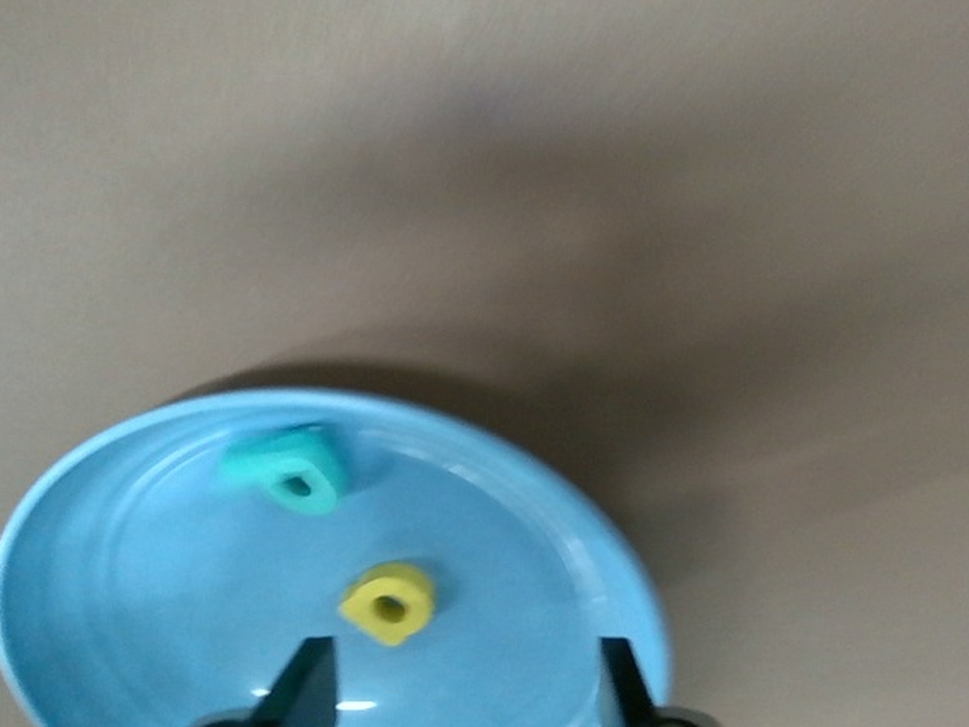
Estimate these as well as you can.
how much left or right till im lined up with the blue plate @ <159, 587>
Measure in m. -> 0.096 m left, approximately.
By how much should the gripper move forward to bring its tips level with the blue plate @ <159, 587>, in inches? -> 1.4 in along the approach axis.
